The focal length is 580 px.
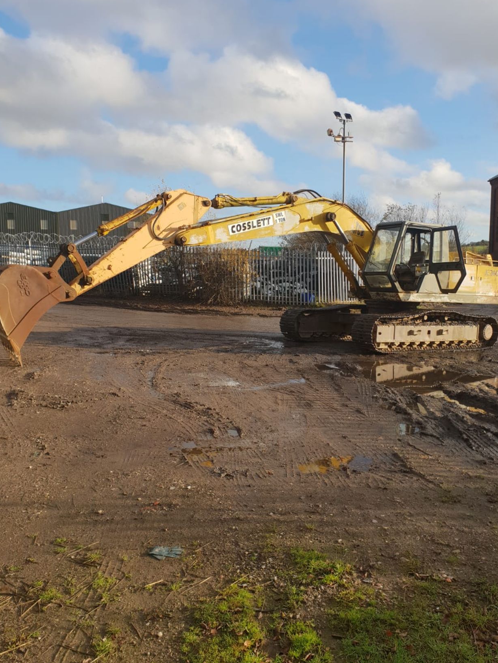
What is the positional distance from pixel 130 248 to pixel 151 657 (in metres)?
7.42

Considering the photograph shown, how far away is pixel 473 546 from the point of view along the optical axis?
3.81 metres

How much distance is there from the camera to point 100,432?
6.23 meters

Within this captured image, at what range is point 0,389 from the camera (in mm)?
7921

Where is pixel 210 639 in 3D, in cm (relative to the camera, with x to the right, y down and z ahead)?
(-19, 153, 291)

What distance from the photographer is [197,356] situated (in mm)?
11058

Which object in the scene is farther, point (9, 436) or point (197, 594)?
point (9, 436)

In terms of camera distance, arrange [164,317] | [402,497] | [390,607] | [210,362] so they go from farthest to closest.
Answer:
[164,317] > [210,362] > [402,497] > [390,607]

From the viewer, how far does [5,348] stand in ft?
31.0

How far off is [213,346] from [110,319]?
5.76 meters

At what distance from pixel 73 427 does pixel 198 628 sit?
12.5 ft

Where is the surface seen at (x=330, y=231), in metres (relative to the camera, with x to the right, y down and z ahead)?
(1.73, -2.12, 12.23)

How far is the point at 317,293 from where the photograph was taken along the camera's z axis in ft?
72.1

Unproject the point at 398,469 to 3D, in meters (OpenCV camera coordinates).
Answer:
(1.34, 1.24, 5.21)

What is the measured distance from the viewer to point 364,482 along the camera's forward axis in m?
4.90

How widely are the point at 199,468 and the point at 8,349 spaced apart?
4626 millimetres

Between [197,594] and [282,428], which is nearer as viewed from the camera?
[197,594]

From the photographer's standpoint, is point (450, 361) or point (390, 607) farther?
point (450, 361)

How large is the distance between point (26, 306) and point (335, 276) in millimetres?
15297

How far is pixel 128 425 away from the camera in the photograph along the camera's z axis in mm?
6510

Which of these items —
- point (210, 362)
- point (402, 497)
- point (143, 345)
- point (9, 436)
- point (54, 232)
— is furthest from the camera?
point (54, 232)

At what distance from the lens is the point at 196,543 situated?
384 cm

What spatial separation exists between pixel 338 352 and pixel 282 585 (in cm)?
860
